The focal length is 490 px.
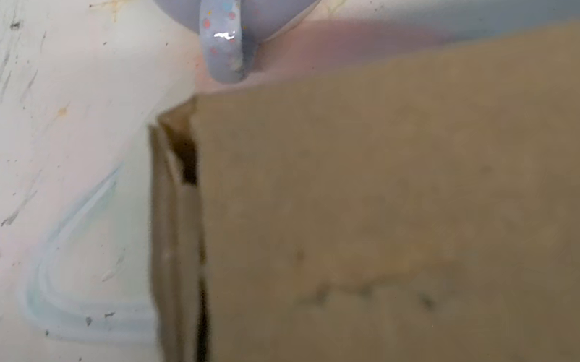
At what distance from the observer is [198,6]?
8.14 inches

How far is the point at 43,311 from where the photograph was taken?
8.21 inches

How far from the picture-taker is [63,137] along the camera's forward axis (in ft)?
0.804

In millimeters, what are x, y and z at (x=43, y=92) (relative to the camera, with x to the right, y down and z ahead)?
(-138, -46, 257)

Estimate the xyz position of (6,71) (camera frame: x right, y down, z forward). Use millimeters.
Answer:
(-164, -59, 265)

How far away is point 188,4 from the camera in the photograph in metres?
0.209

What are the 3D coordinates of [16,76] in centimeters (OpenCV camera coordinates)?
(-15.6, -5.5, 26.2)

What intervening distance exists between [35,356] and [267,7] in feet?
0.565

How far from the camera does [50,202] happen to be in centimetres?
23.0

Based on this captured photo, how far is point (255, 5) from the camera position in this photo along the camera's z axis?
21.0 centimetres

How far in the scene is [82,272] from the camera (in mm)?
215

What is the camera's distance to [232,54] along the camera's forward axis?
0.184 m

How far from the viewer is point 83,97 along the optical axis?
0.255m
